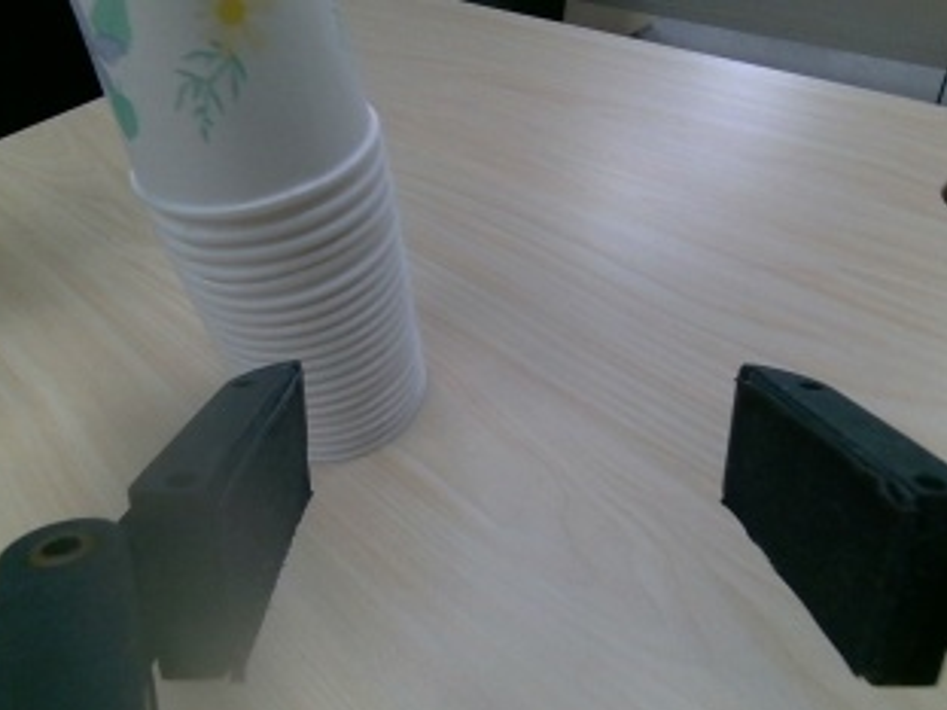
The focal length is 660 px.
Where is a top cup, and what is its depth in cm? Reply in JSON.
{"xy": [223, 71], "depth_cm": 15.0}
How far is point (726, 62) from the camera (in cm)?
44.1
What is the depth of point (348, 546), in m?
0.219
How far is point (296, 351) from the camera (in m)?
0.205
